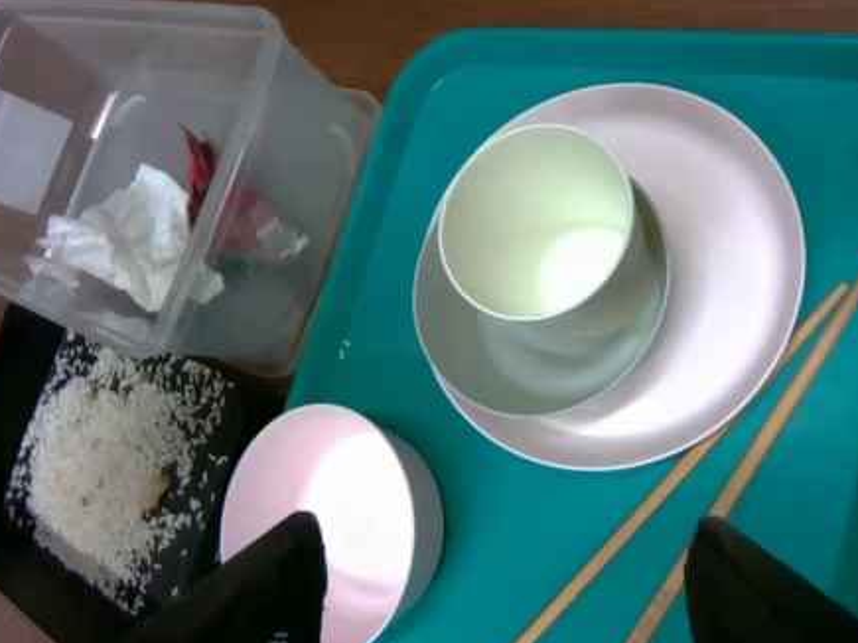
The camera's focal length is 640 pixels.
### Relative to the gripper, how far over to the left or right is the pink bowl at pixel <342, 517> (centimeters)?
9 cm to the left.

### side-to-side offset of the plate at pixel <736, 261> from fingertips
(Unit: centimeters)
10 cm to the right.

